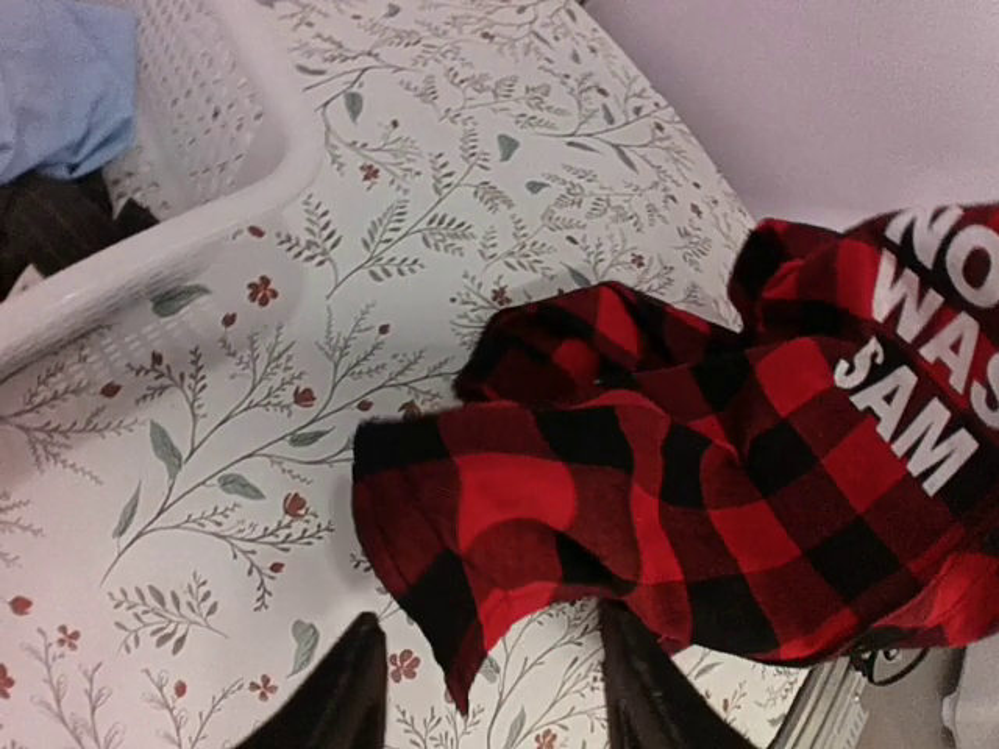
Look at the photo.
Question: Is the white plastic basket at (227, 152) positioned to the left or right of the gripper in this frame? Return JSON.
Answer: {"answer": "left"}

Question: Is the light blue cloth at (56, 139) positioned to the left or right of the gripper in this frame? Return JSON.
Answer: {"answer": "left"}

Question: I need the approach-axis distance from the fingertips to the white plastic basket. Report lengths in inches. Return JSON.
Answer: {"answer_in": 6.5}

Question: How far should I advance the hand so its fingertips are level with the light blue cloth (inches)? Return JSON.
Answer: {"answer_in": 5.4}

